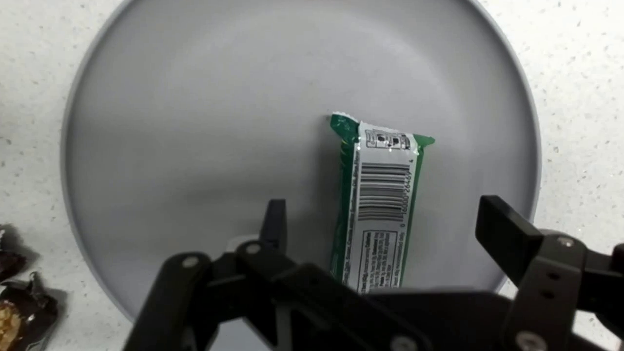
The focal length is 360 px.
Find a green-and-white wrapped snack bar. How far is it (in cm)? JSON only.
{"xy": [382, 195], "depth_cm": 18.7}
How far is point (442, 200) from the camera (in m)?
0.215
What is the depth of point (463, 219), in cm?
21.8
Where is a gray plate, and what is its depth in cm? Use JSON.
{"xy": [195, 97], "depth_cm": 19.9}
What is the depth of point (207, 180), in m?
0.210
